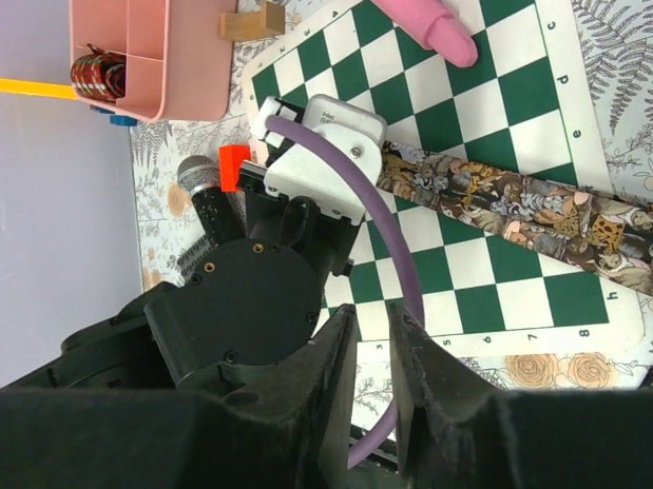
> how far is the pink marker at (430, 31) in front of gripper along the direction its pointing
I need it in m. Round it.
~0.26 m
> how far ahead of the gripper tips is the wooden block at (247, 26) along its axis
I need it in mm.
~402 mm
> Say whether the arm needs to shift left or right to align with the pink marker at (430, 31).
Right
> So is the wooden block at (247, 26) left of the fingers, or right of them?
Left
